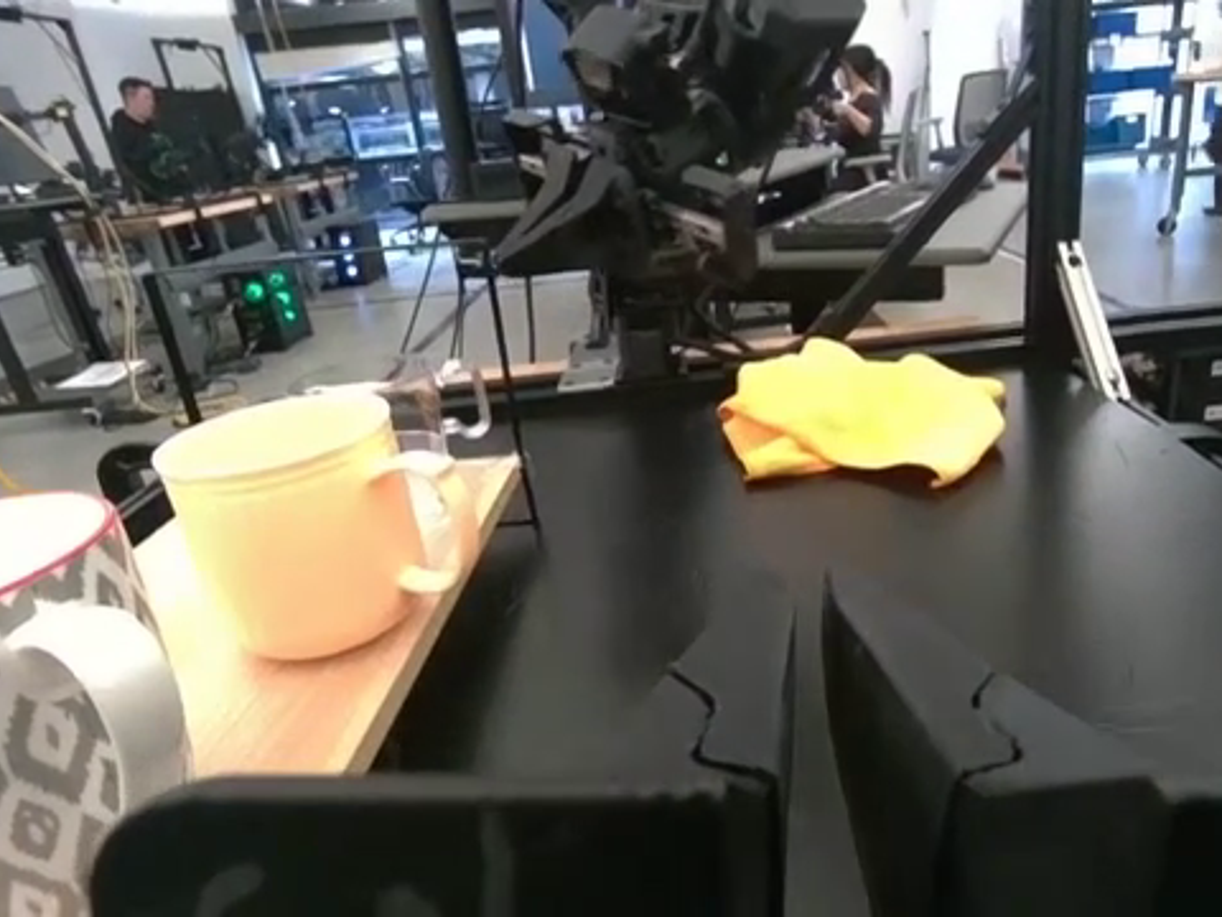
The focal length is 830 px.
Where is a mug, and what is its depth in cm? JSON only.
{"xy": [286, 472], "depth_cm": 29.0}
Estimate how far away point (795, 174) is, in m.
1.212
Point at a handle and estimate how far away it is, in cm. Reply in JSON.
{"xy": [90, 650], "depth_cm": 18.5}
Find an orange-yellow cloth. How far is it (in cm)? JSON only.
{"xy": [823, 411], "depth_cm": 55.9}
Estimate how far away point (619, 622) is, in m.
0.407
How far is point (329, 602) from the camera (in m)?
0.314
